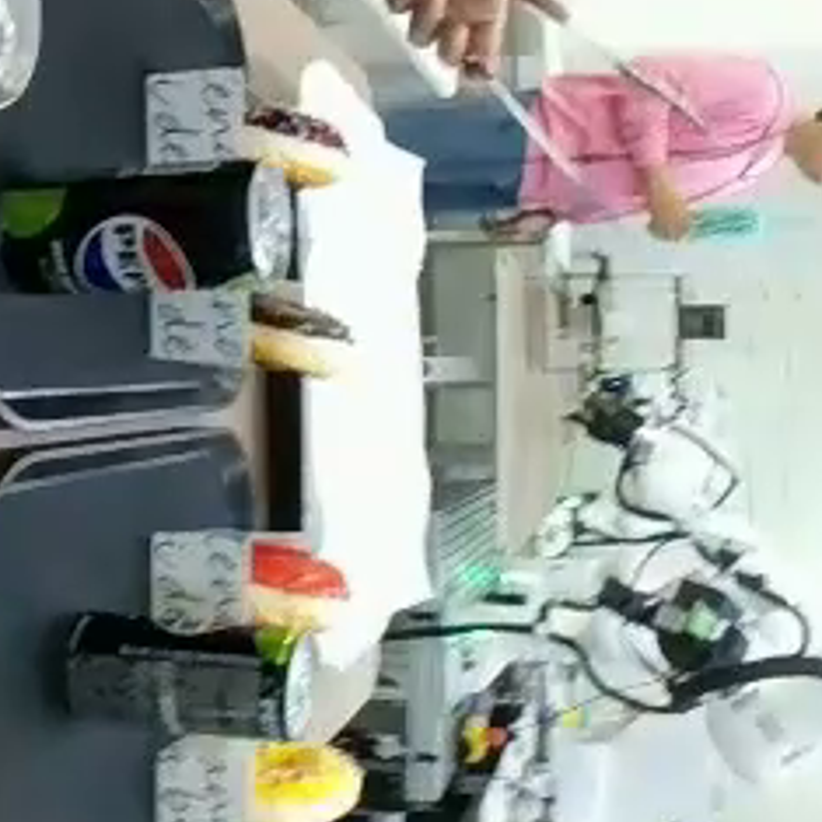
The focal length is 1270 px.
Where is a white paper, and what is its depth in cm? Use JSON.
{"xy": [197, 106], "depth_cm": 63.6}
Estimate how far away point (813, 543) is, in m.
4.03
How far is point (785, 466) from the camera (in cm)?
406.9
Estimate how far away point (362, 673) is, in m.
1.08
